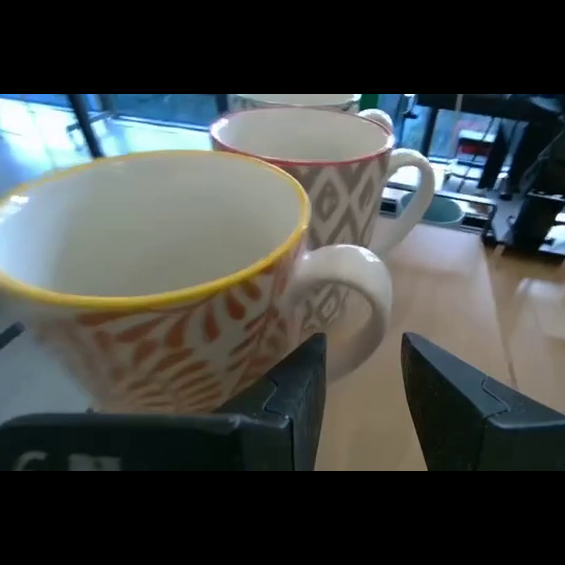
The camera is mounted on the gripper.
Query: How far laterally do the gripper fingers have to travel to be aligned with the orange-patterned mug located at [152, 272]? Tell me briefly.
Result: 77 millimeters to the left.
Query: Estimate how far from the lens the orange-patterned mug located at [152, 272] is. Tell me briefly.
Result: 126 millimeters.
